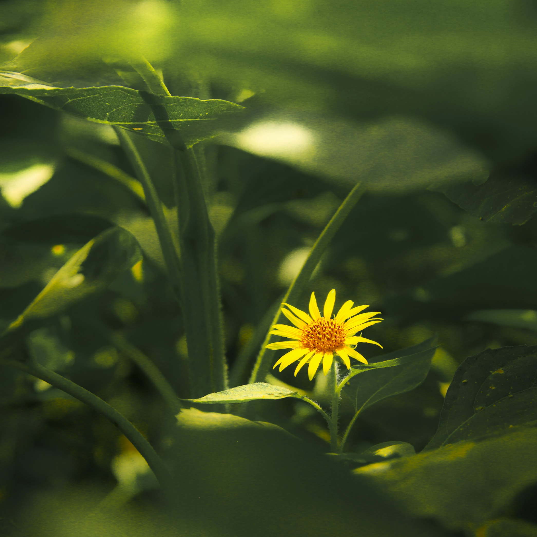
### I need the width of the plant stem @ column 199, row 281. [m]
0.026 metres

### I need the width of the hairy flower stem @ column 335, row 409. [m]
0.007 metres

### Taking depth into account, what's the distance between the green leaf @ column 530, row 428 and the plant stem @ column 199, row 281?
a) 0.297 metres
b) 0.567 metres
a

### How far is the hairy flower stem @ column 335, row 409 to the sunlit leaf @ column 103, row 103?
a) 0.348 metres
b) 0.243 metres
b

